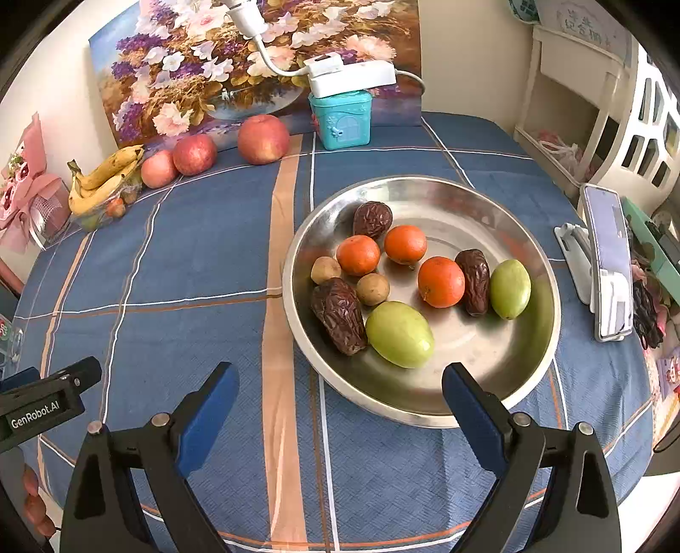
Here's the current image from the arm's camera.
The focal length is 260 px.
Operator: If the camera were level and pointing due north, would the brown fruit @ (x=471, y=262) be toward the west or east? Format: JSON
Robot: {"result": "east"}
Operator: After a vertical flip (top swapped with bottom), which half of the image would the brown fruit @ (x=471, y=262) be in, right or left? Format: JSON
Robot: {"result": "right"}
Operator: Starting from the centre of the picture, which direction leads away from the metal plate @ (x=508, y=356), left or right? Format: JSON
Robot: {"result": "left"}
Operator: When carrying the green fruit @ (x=400, y=334) past obstacles, does the arm need less clearance than with the metal plate @ (x=508, y=356)? Format: JSON
Robot: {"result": "yes"}
Operator: To protect a centred gripper from the metal plate @ (x=508, y=356), on which side should a bumper pad go, left or right? Format: JSON
Robot: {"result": "right"}
